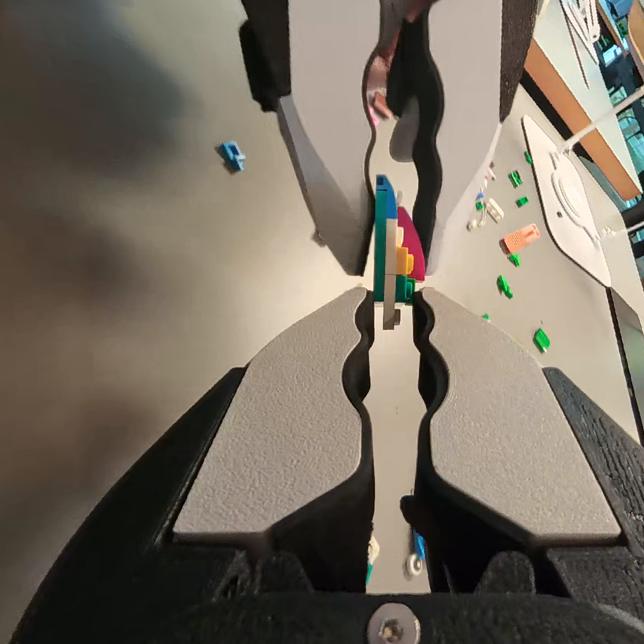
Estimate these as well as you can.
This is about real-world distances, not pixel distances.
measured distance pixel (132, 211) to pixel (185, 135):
0.053 meters
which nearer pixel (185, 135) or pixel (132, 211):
pixel (132, 211)
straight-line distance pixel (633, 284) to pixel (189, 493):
0.774 meters
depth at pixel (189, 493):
0.072 meters
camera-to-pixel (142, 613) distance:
0.059 meters
